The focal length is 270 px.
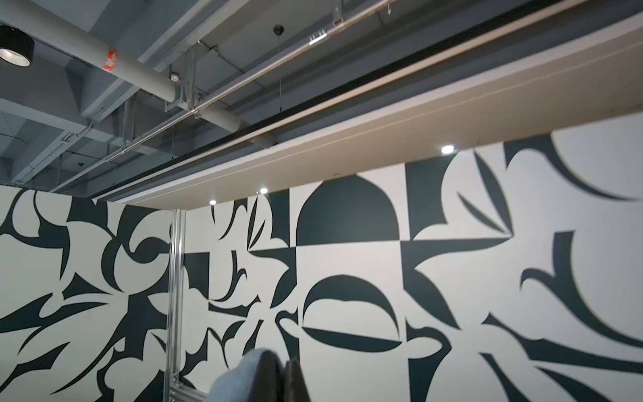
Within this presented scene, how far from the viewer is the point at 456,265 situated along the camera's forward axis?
1.525 ft

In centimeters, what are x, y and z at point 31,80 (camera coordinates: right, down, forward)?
(-310.8, -122.1, 261.7)

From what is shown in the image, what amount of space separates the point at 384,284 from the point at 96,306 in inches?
29.05

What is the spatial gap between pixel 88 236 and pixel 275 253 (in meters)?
0.510

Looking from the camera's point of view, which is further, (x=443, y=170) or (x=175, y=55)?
(x=175, y=55)

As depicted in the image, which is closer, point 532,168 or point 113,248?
point 532,168

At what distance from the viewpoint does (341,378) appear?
53.1 centimetres

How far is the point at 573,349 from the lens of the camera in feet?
1.267

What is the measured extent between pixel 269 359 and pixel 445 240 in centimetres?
45.0

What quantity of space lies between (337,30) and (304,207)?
1.231m

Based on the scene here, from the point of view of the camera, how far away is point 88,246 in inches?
25.47

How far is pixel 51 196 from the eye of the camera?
59.6cm

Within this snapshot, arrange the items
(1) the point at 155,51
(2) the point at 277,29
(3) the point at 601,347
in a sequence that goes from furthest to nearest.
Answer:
(2) the point at 277,29
(1) the point at 155,51
(3) the point at 601,347

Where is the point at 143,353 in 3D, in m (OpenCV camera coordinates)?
(-0.533, 0.425, 0.727)

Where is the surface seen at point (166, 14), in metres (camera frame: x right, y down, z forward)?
(-1.240, -1.387, 2.106)

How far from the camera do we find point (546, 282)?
0.410 metres

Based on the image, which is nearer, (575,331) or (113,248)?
(575,331)

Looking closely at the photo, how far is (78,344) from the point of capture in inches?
23.54

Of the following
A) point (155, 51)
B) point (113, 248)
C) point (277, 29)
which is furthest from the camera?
point (277, 29)

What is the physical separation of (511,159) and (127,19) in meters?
3.287

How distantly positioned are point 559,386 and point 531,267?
145 mm

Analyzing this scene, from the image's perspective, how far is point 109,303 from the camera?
2.195 feet

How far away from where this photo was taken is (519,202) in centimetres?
43.7
